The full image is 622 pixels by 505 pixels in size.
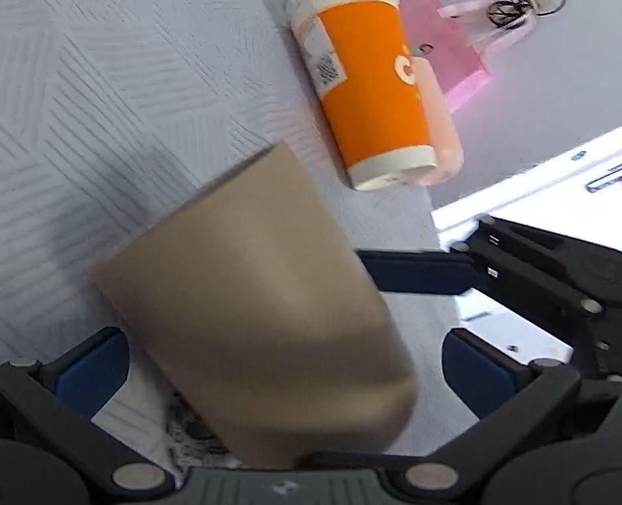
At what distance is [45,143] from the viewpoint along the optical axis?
0.16 metres

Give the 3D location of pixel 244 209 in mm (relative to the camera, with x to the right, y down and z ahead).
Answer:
(-16, -11, 122)

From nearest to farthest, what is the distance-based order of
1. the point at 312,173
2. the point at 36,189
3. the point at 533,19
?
the point at 36,189
the point at 312,173
the point at 533,19

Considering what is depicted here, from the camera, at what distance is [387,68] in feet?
1.00

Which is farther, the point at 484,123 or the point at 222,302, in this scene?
the point at 484,123

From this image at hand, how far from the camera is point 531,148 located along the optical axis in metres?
0.86

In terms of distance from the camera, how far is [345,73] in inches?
12.04

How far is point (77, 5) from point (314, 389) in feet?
0.61

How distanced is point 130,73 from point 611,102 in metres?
0.87

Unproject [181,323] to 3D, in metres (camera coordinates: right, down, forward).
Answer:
(-0.034, 0.019, 0.129)

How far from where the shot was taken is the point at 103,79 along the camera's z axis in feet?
0.61

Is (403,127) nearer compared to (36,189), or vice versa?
(36,189)

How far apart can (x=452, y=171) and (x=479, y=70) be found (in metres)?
0.56

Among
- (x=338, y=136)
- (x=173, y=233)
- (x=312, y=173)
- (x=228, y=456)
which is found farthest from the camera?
(x=338, y=136)

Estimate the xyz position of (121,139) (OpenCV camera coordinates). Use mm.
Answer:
(-75, -44, 186)

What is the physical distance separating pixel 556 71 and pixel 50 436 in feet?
3.29

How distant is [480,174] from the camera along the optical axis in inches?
36.01

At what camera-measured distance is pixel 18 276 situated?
135 millimetres

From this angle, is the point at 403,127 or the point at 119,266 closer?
the point at 119,266

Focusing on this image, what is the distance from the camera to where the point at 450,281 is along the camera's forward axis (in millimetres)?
197

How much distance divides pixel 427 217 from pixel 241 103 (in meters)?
0.23

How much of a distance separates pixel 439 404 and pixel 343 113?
211 mm

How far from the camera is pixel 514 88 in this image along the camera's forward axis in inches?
35.04
